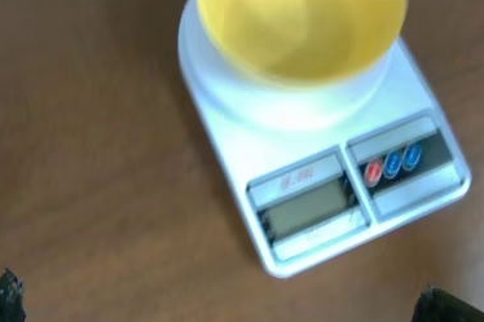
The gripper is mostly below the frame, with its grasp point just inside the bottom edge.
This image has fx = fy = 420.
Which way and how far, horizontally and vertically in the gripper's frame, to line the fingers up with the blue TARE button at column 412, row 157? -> Go 12.6 cm right and 5.0 cm down.
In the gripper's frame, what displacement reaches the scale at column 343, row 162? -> Move the gripper 7.9 cm right, 5.1 cm down and 17.6 cm forward.
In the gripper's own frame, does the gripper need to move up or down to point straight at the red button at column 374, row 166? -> You'd move down.
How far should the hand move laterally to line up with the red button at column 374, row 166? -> From here, 10.0 cm right.
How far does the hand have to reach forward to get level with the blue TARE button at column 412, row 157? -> Close to 18.1 cm.
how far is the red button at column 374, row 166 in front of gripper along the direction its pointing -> Something like 17.6 cm.
